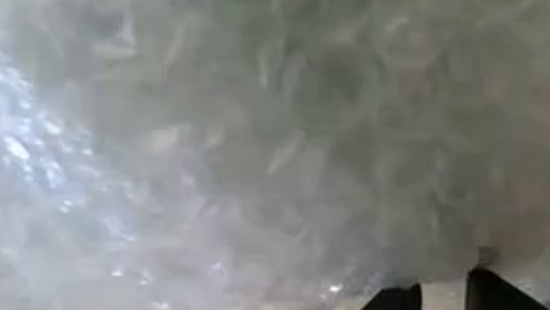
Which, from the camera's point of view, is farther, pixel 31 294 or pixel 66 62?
pixel 31 294

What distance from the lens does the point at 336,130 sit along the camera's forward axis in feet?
0.319

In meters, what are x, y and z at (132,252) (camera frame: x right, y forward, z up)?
(-0.025, 0.112, -0.018)

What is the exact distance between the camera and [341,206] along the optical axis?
0.102m

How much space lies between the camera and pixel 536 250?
0.104m

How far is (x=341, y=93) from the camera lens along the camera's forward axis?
0.312ft

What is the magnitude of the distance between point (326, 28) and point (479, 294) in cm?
4.8

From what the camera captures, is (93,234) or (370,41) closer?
(370,41)

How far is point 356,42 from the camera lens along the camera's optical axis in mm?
92

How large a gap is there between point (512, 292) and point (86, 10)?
0.077m

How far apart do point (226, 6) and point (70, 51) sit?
0.99 inches

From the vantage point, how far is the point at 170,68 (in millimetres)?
97

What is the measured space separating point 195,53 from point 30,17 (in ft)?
0.079

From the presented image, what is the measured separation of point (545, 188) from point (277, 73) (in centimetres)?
5.0

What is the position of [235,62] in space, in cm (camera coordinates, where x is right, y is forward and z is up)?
(-0.5, 9.6, 1.4)

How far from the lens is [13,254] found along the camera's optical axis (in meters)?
0.116

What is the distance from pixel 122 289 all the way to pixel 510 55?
3.21 inches

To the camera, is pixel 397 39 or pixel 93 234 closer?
pixel 397 39

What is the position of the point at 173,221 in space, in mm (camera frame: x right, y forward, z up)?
(-17, 108, -12)

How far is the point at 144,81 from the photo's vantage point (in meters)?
0.098

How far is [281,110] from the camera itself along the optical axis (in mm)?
98
